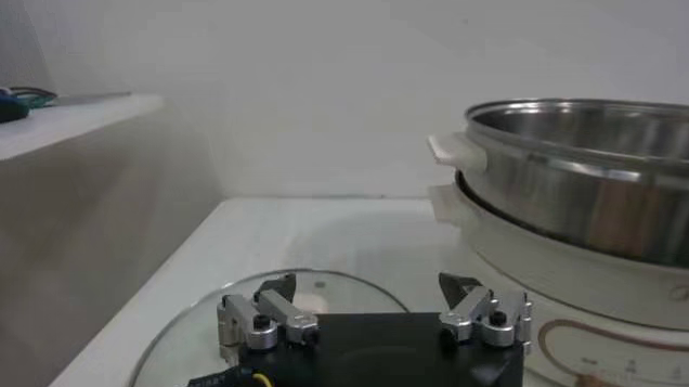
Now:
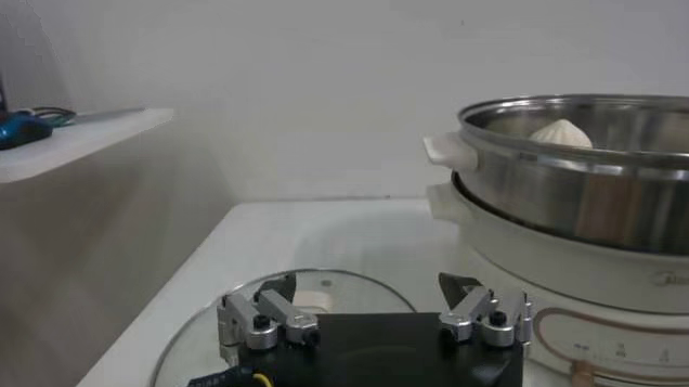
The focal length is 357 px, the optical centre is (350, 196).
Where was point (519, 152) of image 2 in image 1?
[530, 153]
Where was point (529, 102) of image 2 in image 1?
[538, 105]
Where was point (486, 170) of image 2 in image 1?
[495, 172]
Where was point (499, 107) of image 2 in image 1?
[508, 109]
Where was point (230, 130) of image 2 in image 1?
[222, 122]
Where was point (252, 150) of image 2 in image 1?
[245, 143]
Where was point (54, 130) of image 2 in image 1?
[32, 111]
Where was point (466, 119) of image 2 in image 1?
[474, 118]
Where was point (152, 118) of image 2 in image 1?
[140, 105]
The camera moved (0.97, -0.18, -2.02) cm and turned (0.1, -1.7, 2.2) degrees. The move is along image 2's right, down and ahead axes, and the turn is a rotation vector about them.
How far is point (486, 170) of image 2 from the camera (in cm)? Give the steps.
Same point in image 1: (495, 172)
Lens distortion: small
With the camera's turn undone = (495, 172) rotated by (-0.1, 1.7, -2.2) degrees = (506, 167)
Shift in x = 506 − 486 = 20 px
Pixels from centre = 506 − 350 = 156 px
Depth = (focal length × move right − pixels from centre × move ahead) / shift = (357 × 0.97 − 156 × (-2.02)) / 20 = (346.29 − (-315.12)) / 20 = 661.41 / 20 = 33.1 cm
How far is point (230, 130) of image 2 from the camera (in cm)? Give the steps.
Same point in image 1: (222, 122)
Lens distortion: small
With the camera's turn undone = (222, 122) rotated by (-0.1, 1.7, -2.2) degrees = (231, 128)
Shift in y = 128 − 130 = -2 px, too small to triangulate
Depth ≈ 69.9 cm
